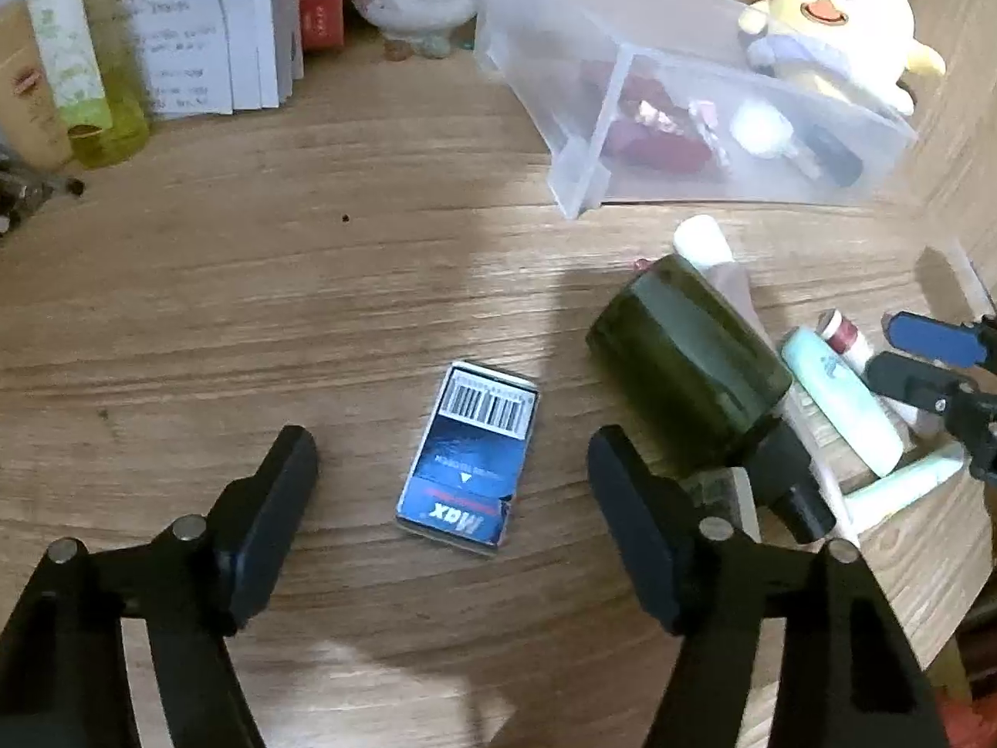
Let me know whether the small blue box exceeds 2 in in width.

nope

